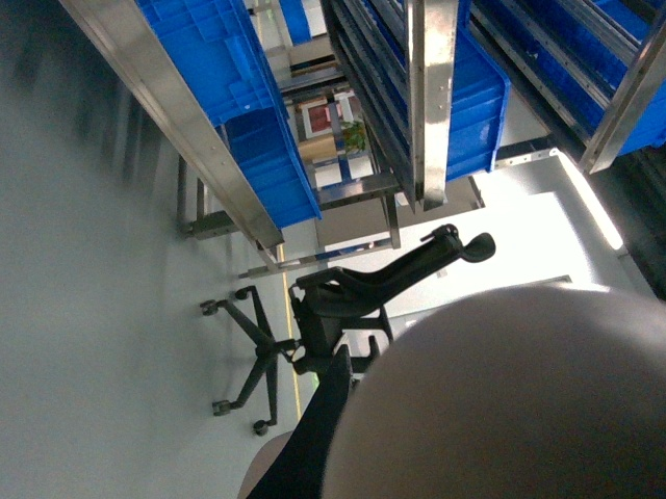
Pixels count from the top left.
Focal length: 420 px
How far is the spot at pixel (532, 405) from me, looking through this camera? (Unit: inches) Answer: 3 in.
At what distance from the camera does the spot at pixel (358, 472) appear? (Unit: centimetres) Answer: 8 cm.
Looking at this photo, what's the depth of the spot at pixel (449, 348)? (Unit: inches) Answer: 3 in.
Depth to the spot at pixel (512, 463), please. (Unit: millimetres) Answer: 64 mm.
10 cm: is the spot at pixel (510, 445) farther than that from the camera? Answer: No.
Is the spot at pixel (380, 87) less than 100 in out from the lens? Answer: Yes.
